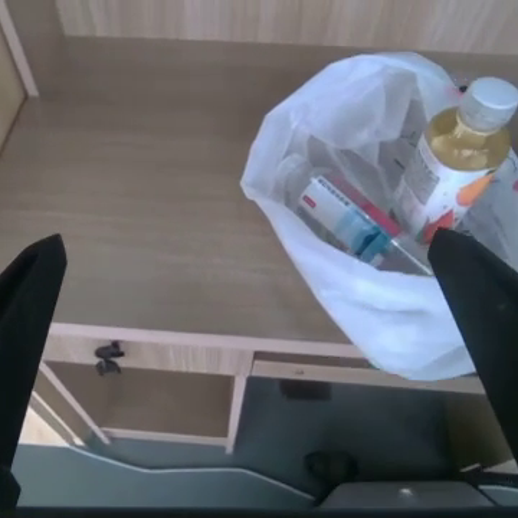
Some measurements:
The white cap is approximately 3.7 cm in width.
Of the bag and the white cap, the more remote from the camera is the bag.
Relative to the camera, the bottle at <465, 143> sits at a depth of 39.8 cm.
